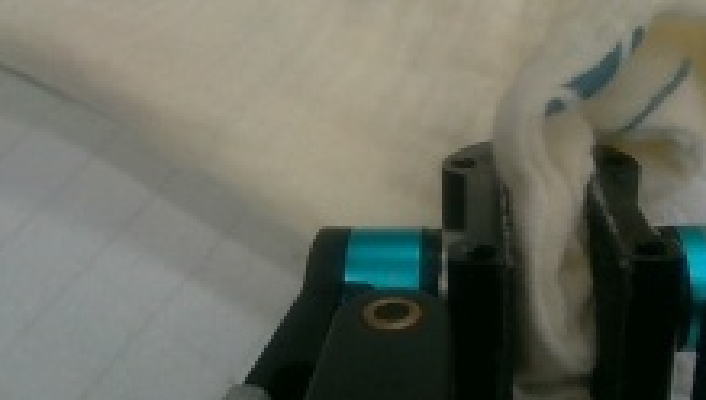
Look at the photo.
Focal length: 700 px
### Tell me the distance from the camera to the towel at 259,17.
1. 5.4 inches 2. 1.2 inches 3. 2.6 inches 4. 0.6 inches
1

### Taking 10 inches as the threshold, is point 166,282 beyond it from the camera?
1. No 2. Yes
1

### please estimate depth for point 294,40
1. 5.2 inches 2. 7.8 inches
1

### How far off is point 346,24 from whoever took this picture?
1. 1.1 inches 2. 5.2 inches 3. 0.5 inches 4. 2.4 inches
2

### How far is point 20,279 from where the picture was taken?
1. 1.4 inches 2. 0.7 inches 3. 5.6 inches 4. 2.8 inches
3

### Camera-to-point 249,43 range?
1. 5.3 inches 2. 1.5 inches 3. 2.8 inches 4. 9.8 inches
1

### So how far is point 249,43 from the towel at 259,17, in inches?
0.3 inches

